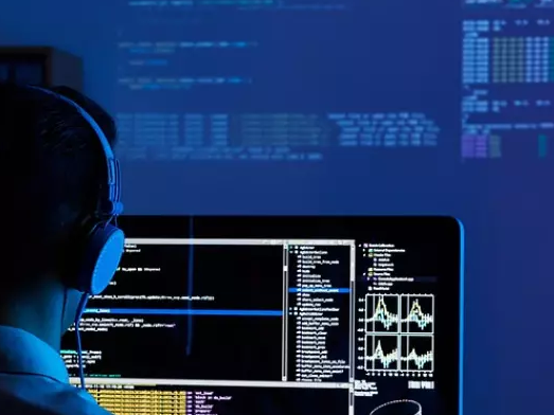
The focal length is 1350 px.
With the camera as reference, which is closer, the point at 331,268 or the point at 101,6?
the point at 331,268

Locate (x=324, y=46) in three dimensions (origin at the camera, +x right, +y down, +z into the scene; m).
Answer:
(0.12, -0.40, 3.38)

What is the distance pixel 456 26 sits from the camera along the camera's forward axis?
3359 millimetres

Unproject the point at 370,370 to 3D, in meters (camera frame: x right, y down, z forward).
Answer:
(0.14, 0.24, 2.00)

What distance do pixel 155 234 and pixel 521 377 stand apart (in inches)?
61.5

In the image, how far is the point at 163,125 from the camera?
11.2ft

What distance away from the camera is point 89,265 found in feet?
4.46

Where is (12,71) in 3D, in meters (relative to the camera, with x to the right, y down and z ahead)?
(-0.64, -0.33, 3.25)

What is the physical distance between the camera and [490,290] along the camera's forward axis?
11.0 ft

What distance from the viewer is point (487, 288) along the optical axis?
11.0ft

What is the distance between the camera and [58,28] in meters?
3.43

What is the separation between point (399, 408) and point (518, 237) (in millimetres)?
1432

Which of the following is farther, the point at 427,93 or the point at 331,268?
the point at 427,93

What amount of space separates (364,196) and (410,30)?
1.39ft

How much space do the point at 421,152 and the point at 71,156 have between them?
6.87ft

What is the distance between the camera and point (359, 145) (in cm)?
338

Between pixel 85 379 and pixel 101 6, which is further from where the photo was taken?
pixel 101 6

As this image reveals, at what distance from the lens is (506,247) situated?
3358 mm

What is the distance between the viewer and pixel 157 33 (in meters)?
3.41

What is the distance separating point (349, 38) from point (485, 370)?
88 cm

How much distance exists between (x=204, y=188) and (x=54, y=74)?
0.52 metres
